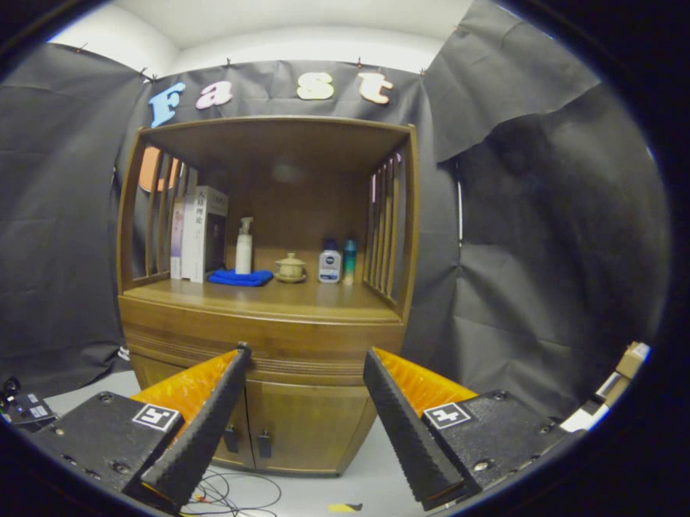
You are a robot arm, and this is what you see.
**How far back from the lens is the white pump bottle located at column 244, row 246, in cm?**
About 68.7 centimetres from the camera.

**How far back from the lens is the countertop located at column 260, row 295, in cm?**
About 51.7 centimetres from the camera.

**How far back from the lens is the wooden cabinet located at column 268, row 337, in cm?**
About 39.1 centimetres from the camera.

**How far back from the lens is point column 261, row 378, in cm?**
About 39.5 centimetres from the camera.

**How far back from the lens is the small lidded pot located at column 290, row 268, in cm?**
About 68.3 centimetres from the camera.

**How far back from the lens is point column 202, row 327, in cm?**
About 37.6 centimetres from the camera.

